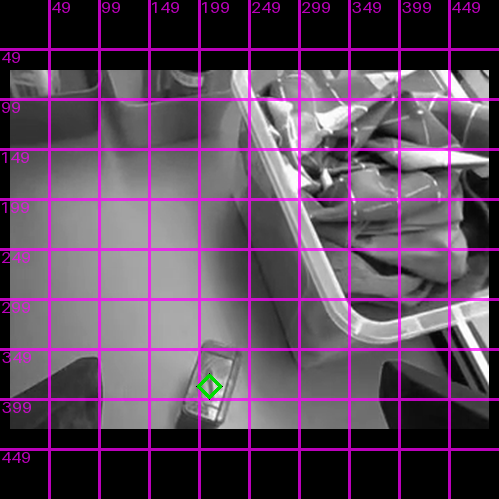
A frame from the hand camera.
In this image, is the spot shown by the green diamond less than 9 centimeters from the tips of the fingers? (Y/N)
N
